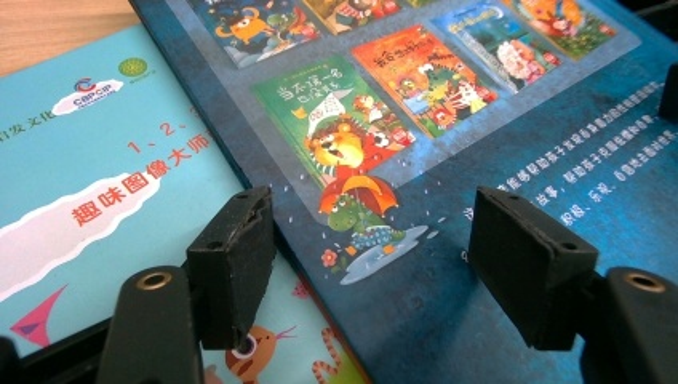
Point (x=472, y=31) vs point (x=311, y=45): is the first one nearer the camera? True or false? False.
How far from the camera would you say the light blue book at pixel (x=87, y=160) is? About 11.2 cm.
In this image, is point (x=298, y=328) over 6 cm away from the camera? True or false? True.
Please tell me the depth of point (x=478, y=28) as seen from the camera. About 16.1 cm.
If you measured straight from point (x=298, y=328) to the light blue book at pixel (x=87, y=160) with a ruler, what would you get? About 8.7 cm.
Camera-wise, point (x=539, y=146) or point (x=19, y=314), which is closer? Point (x=19, y=314).
